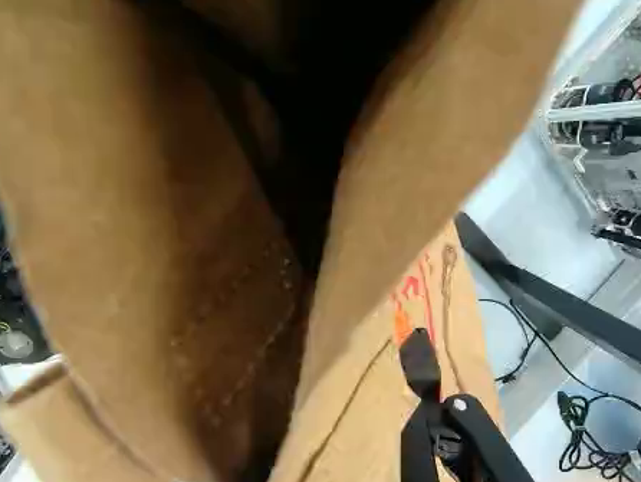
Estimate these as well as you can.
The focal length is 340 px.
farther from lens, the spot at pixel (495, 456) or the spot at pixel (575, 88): spot at pixel (575, 88)
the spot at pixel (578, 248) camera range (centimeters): 89.6
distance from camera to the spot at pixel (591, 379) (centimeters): 88.0
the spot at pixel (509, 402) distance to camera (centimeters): 100.0
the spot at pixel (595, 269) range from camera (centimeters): 92.9
